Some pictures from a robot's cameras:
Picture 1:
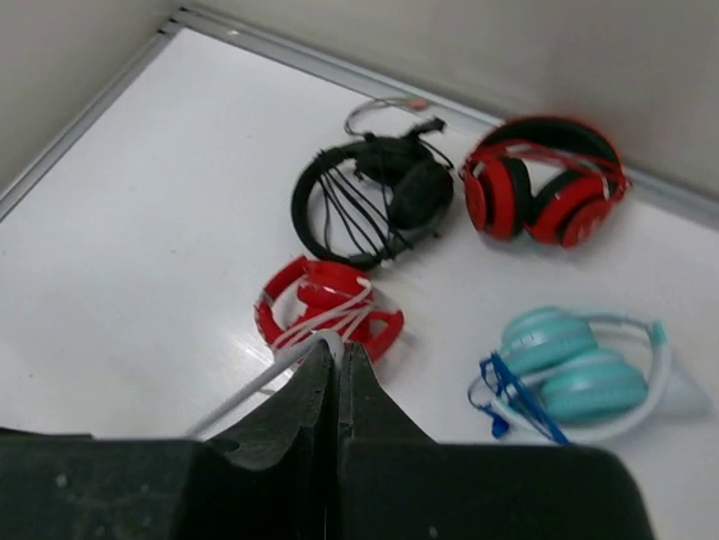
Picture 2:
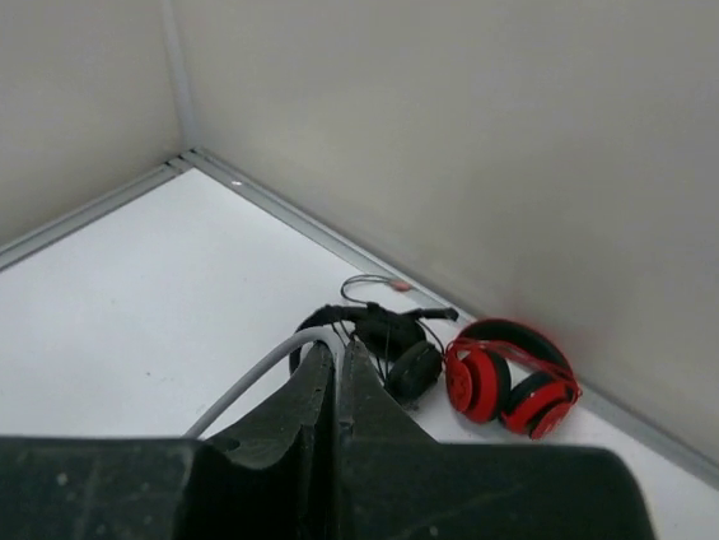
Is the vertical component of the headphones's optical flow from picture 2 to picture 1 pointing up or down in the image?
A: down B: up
B

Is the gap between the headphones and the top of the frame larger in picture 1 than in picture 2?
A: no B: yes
A

